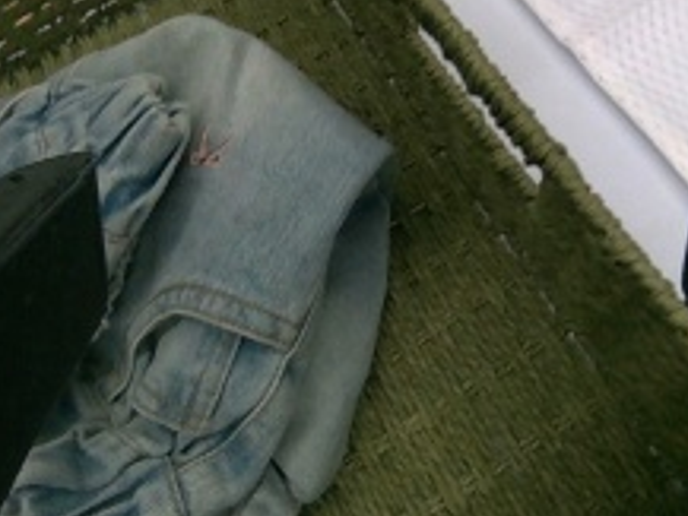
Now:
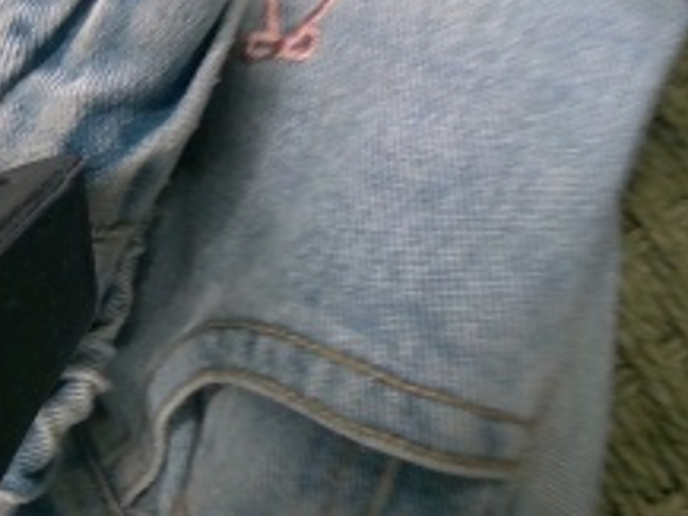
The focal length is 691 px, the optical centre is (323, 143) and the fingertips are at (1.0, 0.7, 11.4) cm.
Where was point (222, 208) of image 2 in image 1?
[172, 237]
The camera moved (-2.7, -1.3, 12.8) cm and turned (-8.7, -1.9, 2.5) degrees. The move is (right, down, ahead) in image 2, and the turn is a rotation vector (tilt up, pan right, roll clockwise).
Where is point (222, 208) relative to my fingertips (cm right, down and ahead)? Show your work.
In image 1: (172, 237)
Lens distortion: small
Corrected for the turn = (172, 237) rotated by (8.7, 1.9, -2.5) degrees = (199, 137)
Shift in y = 137 − 208 = -71 px
Pixels from centre = 137 − 143 = -6 px
Depth = (focal length × move down − pixels from centre × move ahead) ÷ shift = (691 × (-1.3) − (-6) × 12.8) ÷ (-71) = (-898.3 − (-76.8)) ÷ (-71) = -821.5 ÷ (-71) = 11.6 cm
Right of the camera = (x − centre x) × depth ÷ focal length = (222 − 323) × 11.6 ÷ 691 = -1.7 cm
Down from the camera = (y − centre y) × depth ÷ focal length = (208 − 143) × 11.6 ÷ 691 = 1.1 cm
From the fingertips = (right, down, depth) − fingertips = (-1.7, 1.1, 11.6) − (1.0, 0.7, 11.4) = (-2.7, 0.4, 0.2) cm
Would closing now pinch that exact spot? maybe
